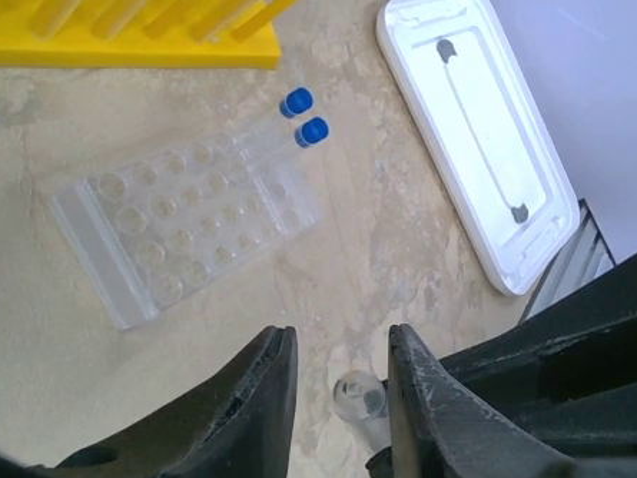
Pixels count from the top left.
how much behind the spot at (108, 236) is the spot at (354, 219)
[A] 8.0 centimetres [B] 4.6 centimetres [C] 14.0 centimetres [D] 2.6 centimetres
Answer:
[C] 14.0 centimetres
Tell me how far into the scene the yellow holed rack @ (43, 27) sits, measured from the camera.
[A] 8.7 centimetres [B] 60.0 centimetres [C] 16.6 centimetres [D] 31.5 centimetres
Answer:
[D] 31.5 centimetres
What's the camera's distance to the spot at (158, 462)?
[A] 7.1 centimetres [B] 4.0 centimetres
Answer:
[A] 7.1 centimetres
